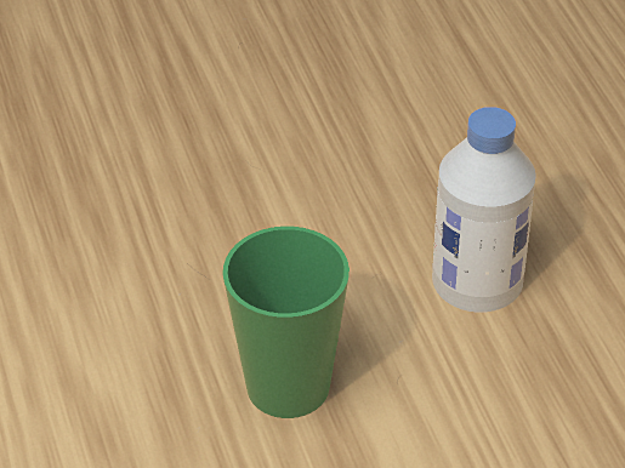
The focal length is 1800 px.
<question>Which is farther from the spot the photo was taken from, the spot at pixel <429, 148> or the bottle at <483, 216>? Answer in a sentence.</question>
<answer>The spot at pixel <429, 148> is the more distant one.</answer>
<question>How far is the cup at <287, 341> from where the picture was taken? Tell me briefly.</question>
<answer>About 108.0 centimetres from the camera.</answer>
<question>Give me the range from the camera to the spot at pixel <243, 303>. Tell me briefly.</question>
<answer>Approximately 106.9 centimetres.</answer>
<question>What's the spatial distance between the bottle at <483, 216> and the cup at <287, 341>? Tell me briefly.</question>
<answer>~16.0 centimetres</answer>
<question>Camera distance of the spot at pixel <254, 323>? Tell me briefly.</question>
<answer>107.5 centimetres from the camera.</answer>
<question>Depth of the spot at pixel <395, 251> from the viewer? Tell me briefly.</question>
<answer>Depth: 125.1 centimetres.</answer>
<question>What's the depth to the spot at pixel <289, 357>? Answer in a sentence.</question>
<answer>It's about 109.3 centimetres away.</answer>
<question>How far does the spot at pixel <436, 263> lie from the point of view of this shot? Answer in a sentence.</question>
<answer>The camera is 120.9 centimetres from the spot at pixel <436, 263>.</answer>
